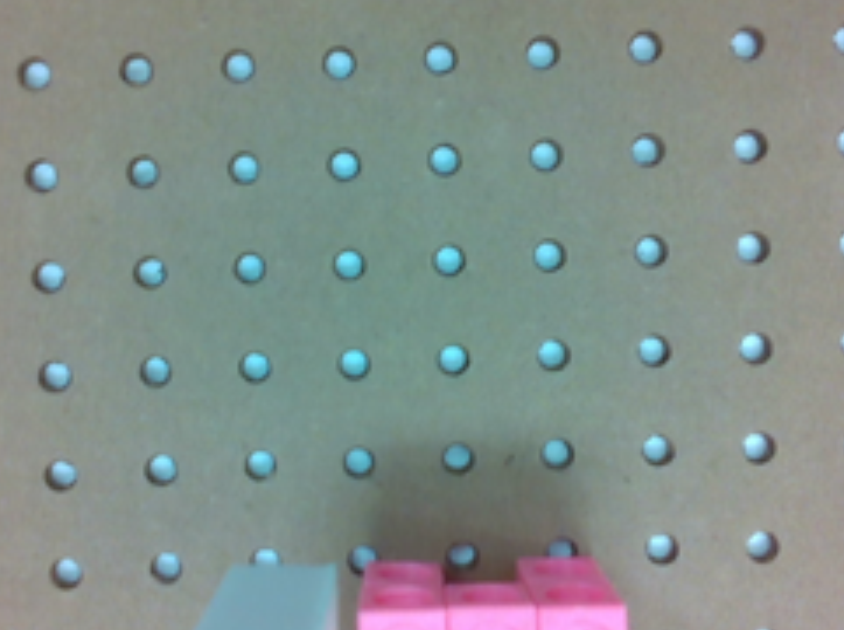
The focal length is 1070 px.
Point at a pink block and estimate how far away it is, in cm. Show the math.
Pixel: (583, 610)
Endpoints: (541, 627), (625, 621)
Apparent size = √((625 − 541)² + (627 − 621)²) = 84 px
Real size ≈ 1.8 cm
Depth = focal length × real size / apparent size = 1070 × 1.8 / 84 = 22.9 cm
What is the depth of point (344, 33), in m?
0.268
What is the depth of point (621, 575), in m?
0.274
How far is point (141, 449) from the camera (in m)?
0.273
